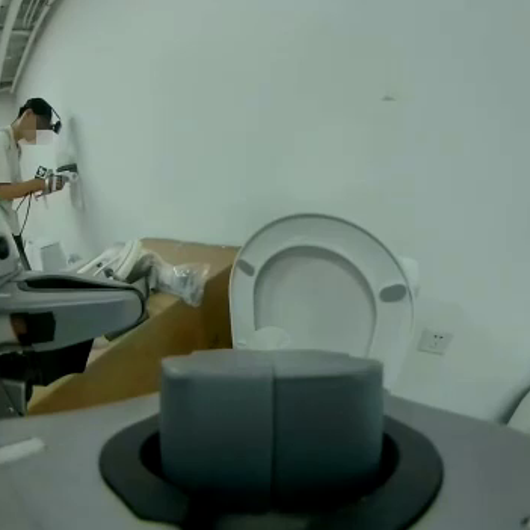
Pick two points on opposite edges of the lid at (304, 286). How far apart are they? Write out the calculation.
Actual span ≈ 33.0 cm
Edge pixels: (232, 270), (412, 311)
Span in pixels = sqrt((412 - 232)^2 + (311 - 270)^2) = 185 px
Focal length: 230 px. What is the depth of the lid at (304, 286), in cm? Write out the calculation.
Distance = focal length * actual span / span in pixels = 230 * 33.0 / 185 = 41.0 cm
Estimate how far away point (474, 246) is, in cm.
41.6
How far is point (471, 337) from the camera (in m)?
0.493
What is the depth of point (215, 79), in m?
0.522
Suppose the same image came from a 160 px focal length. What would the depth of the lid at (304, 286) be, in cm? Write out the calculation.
Distance = focal length * actual span / span in pixels = 160 * 33.0 / 185 = 28.5 cm
